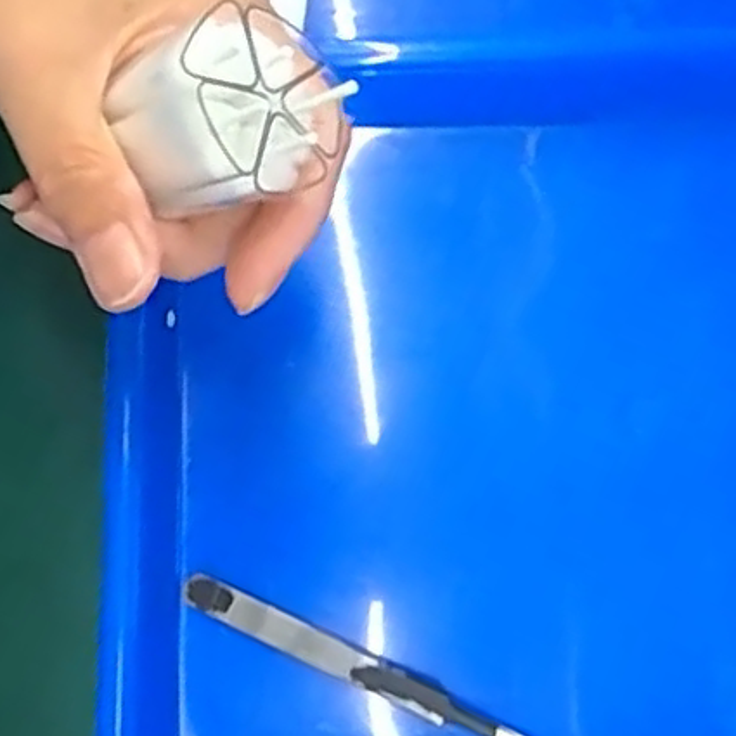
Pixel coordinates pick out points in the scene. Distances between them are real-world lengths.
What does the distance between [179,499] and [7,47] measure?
0.15m

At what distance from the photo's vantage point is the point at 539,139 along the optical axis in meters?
0.33

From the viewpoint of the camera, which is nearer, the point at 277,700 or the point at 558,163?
the point at 277,700

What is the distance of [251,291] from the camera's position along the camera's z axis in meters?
0.22

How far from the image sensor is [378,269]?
35.8 cm

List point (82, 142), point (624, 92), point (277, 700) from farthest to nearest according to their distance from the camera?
point (624, 92)
point (277, 700)
point (82, 142)

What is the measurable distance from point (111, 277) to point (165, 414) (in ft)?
0.35

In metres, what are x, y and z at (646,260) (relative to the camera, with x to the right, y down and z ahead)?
(0.098, -0.038, 0.342)

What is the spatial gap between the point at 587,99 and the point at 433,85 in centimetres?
5.3

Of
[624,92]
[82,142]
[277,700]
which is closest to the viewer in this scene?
[82,142]

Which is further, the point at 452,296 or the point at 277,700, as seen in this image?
the point at 452,296

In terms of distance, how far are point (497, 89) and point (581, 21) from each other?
0.125ft

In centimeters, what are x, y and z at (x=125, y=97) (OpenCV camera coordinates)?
(-5.4, -6.0, 20.8)

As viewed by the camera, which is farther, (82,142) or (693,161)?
(693,161)

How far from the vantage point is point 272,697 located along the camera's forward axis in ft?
0.97

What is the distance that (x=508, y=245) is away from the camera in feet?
1.14

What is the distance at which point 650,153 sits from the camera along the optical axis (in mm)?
331

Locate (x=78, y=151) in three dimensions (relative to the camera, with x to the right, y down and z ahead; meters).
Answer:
(-0.062, -0.047, 0.201)

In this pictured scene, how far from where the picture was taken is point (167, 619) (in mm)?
296

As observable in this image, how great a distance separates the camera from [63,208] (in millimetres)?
205

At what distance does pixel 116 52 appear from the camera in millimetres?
213

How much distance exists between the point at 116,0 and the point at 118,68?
0.02m

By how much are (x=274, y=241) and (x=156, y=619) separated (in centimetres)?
14.0
